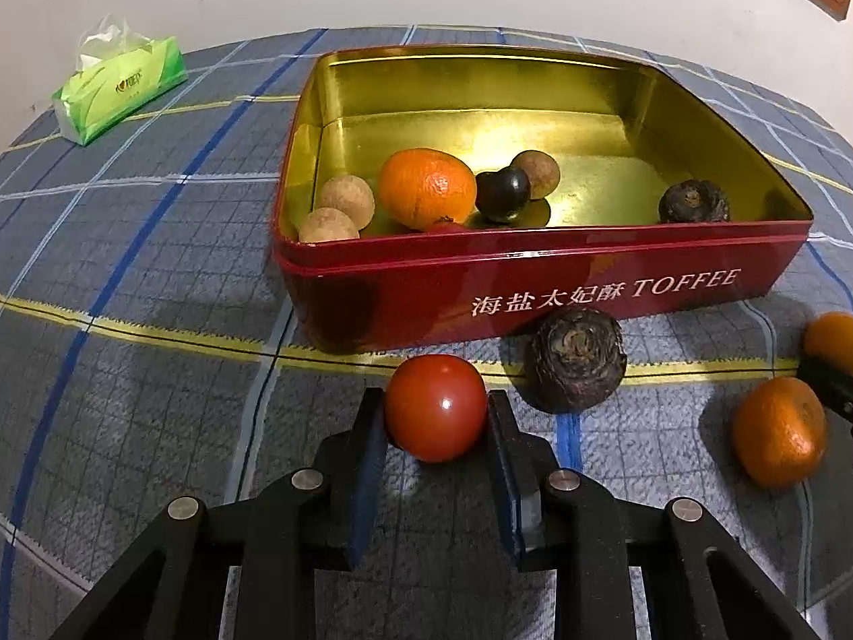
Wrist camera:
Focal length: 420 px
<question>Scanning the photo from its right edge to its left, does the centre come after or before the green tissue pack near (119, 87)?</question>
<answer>before</answer>
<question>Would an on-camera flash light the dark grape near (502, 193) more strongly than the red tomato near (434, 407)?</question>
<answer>no</answer>
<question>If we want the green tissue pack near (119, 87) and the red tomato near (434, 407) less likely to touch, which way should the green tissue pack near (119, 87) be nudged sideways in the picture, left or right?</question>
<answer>left</answer>
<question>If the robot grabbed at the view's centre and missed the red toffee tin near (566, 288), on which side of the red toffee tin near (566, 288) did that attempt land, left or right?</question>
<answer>left</answer>
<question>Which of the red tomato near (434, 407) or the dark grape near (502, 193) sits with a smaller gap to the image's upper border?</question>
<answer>the dark grape</answer>
